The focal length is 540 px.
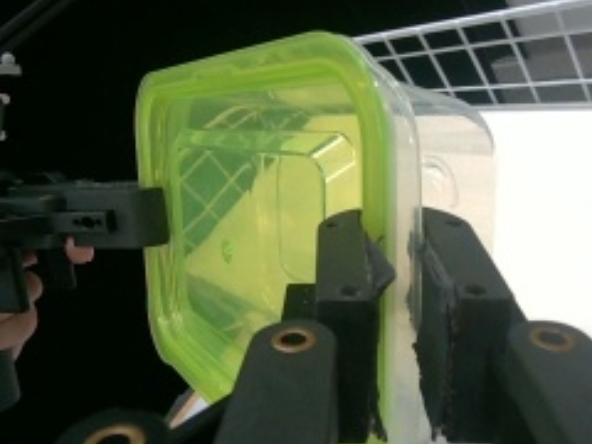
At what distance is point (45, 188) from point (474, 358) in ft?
0.74

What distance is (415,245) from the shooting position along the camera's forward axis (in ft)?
0.32

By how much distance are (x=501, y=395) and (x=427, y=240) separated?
0.03 m

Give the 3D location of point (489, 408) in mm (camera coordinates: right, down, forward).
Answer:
(28, 27, 74)

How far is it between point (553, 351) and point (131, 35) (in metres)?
1.27

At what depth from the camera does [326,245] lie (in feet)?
0.30

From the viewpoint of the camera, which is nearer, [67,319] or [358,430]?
[358,430]

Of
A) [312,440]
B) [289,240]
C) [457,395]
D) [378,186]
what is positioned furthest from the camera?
[289,240]

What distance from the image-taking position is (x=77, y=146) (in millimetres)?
1194

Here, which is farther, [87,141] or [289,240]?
[87,141]

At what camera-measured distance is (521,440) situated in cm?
6.6

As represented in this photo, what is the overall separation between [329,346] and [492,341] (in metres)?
0.02

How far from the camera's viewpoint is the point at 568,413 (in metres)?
0.05

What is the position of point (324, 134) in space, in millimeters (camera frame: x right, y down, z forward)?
(10, -29, 180)

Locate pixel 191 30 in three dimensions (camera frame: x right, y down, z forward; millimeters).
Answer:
(-239, -444, 1271)

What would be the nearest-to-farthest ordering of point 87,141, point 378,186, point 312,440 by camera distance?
point 312,440 → point 378,186 → point 87,141

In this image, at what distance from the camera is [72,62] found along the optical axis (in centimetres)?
114.5

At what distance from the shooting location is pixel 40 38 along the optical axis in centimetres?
110.2

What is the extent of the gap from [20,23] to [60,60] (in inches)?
3.59

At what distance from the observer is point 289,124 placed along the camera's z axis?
0.19 metres

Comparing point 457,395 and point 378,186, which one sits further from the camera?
point 378,186

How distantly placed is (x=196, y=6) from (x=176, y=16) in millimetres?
54

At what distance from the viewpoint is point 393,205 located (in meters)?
0.10
